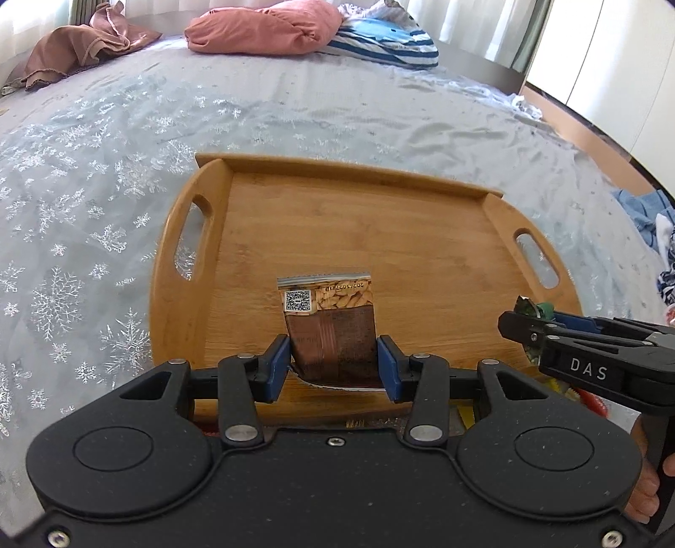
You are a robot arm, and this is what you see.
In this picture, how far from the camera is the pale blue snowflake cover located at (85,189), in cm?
24.3
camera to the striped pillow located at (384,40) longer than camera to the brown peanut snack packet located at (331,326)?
yes
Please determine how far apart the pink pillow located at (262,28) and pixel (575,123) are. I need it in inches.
49.2
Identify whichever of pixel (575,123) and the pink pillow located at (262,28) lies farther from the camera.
pixel (575,123)
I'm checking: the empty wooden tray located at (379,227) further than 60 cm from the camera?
no
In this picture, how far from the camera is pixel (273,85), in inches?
21.9
